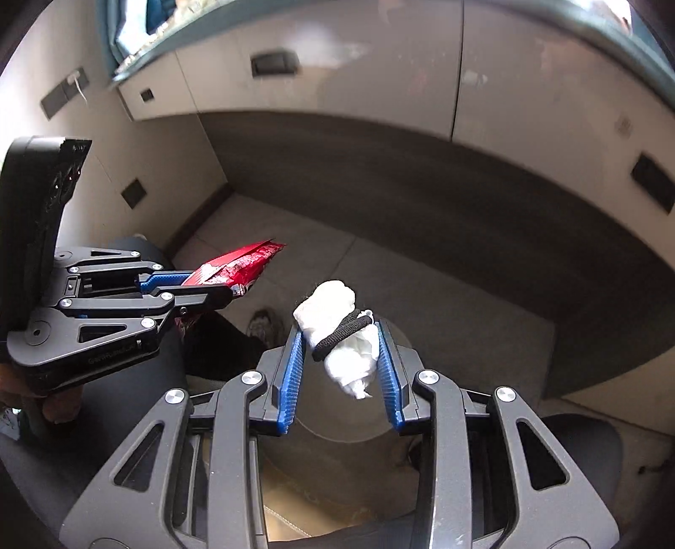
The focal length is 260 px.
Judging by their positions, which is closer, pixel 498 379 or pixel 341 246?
pixel 498 379

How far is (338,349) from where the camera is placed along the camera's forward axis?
10.0 centimetres

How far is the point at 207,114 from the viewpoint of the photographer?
760 millimetres

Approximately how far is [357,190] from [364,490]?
32.14 inches

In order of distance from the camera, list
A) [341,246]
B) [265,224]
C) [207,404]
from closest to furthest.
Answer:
1. [207,404]
2. [341,246]
3. [265,224]

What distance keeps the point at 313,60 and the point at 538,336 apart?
0.904m

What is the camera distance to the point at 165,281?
142mm

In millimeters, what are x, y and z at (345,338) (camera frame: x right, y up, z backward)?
(3, -29, -102)

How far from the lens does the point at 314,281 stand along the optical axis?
33.08 inches

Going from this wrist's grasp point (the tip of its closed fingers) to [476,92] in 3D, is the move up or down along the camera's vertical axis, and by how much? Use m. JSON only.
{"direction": "up", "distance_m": 0.192}

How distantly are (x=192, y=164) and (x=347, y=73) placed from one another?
94.9cm

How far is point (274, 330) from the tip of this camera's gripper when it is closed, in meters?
0.608

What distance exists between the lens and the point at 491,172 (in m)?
0.438

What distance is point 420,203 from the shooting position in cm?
62.8

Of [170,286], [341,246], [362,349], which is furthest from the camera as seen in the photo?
[341,246]

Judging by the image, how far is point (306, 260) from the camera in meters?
0.889

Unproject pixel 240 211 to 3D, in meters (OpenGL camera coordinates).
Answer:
(-0.435, 0.247, -1.077)

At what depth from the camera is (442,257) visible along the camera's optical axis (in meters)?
0.741

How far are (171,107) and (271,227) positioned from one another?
62.8cm

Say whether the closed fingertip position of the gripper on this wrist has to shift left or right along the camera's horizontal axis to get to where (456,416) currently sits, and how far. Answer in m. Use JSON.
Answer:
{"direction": "right", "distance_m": 0.031}

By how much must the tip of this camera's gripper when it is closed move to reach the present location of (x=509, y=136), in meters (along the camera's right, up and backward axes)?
(0.159, 0.159, -0.053)

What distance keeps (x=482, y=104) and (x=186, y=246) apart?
1153mm

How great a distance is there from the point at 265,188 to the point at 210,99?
2.146ft

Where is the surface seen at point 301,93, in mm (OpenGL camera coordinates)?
(-46, 213, -266)

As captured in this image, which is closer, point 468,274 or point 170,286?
point 170,286

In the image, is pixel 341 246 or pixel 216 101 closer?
pixel 216 101

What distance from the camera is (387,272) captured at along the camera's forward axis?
82.8cm
